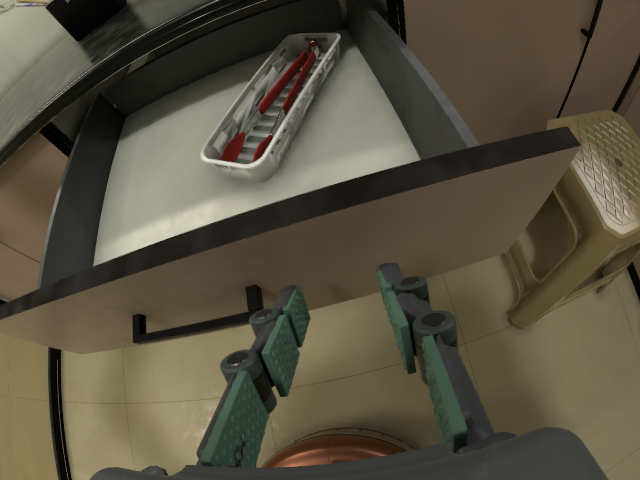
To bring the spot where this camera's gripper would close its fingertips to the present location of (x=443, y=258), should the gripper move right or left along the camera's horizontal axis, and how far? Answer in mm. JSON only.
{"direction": "right", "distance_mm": 103}

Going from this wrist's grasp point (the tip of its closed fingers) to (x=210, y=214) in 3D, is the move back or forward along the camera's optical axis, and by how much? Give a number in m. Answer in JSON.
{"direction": "forward", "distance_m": 0.221}

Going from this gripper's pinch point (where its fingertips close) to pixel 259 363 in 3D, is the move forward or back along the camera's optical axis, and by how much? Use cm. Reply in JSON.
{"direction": "back", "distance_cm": 5.1}

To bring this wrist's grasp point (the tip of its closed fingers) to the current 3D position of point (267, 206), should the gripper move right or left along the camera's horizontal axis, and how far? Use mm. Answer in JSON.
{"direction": "left", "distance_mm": 42}

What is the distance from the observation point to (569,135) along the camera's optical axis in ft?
0.506

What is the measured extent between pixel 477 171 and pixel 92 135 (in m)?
0.629

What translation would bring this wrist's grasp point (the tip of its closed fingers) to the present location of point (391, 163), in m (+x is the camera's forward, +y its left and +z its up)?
(0.192, -0.073, 0.127)

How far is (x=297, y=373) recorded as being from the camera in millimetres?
872

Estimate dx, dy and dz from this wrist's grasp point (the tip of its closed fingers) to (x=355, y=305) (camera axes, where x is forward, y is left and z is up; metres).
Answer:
(0.755, -0.094, -0.158)

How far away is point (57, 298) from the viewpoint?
19.5 centimetres

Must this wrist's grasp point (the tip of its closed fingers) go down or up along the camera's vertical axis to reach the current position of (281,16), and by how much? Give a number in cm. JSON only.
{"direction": "up", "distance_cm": 44.0}

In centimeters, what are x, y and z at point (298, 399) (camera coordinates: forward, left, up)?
(83.8, 6.3, -46.5)

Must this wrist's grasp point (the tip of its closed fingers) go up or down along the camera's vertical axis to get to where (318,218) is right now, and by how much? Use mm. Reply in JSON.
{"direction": "up", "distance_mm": 49}

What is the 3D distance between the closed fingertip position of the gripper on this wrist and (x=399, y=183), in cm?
7.5

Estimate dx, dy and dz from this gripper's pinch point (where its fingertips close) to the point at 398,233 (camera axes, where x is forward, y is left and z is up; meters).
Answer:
(0.043, -0.041, 0.041)

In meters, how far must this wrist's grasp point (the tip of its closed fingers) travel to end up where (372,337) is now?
0.758

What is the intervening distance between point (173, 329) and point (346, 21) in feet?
1.912

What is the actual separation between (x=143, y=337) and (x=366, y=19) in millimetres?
507

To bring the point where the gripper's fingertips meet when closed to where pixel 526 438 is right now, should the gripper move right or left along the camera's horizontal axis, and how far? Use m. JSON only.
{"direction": "right", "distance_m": 0.019}

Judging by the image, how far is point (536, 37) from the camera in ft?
1.344
